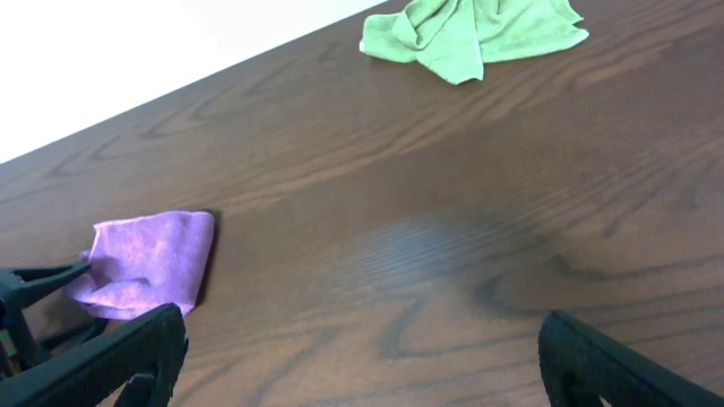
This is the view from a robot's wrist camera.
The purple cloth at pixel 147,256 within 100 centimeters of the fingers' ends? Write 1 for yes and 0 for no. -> 1
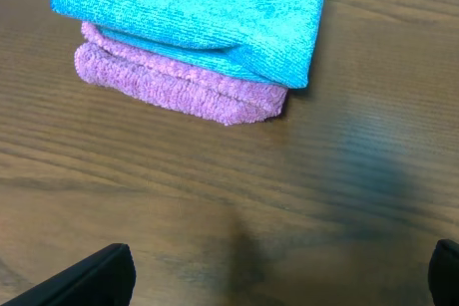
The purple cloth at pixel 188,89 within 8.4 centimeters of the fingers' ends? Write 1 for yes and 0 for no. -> 0
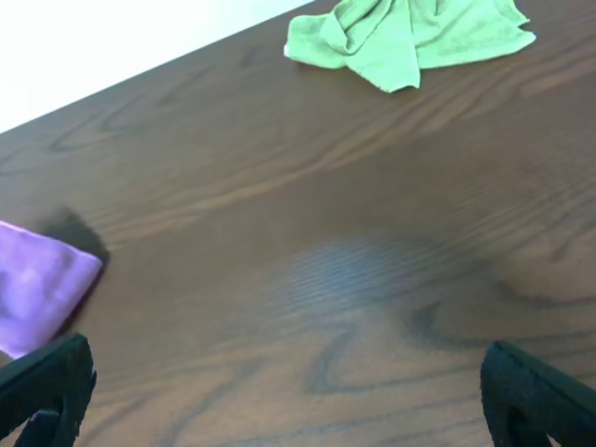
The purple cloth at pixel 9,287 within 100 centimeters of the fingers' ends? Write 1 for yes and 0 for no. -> 1
